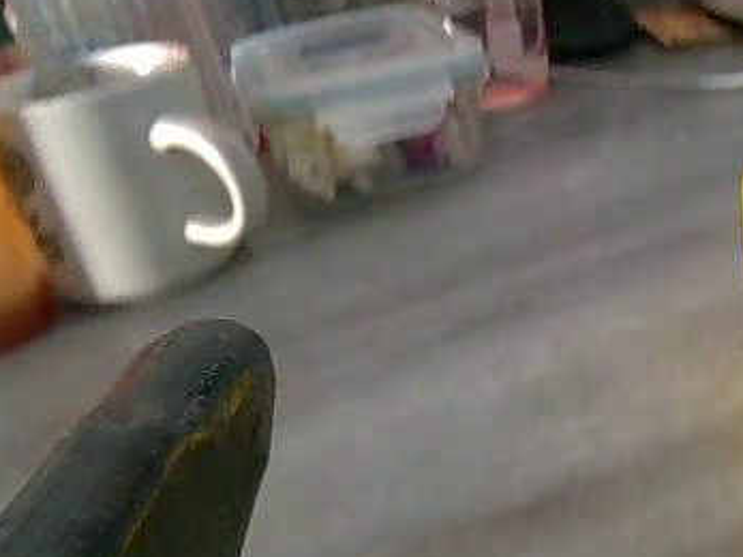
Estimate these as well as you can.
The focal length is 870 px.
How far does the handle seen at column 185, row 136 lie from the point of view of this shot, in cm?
31.3 cm.

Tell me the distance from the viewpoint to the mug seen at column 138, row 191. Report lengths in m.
0.322 m.

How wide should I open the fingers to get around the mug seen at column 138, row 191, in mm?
77 mm.

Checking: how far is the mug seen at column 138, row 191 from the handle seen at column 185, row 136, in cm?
2.9 cm.

